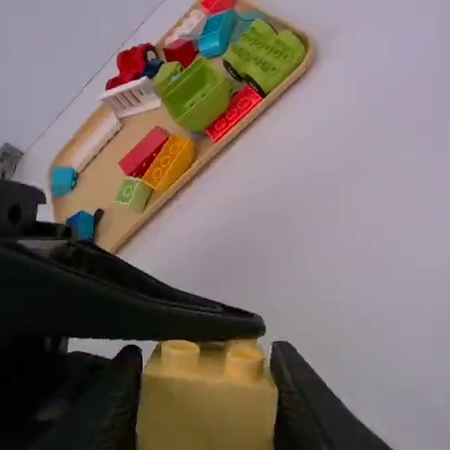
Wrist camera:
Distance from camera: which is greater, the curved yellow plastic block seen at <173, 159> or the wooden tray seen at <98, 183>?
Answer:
wooden tray
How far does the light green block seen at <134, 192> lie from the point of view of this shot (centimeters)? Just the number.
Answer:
40.3
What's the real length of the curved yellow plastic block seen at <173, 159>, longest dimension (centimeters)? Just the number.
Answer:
6.4
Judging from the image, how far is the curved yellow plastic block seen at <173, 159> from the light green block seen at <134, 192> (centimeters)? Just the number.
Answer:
5.6
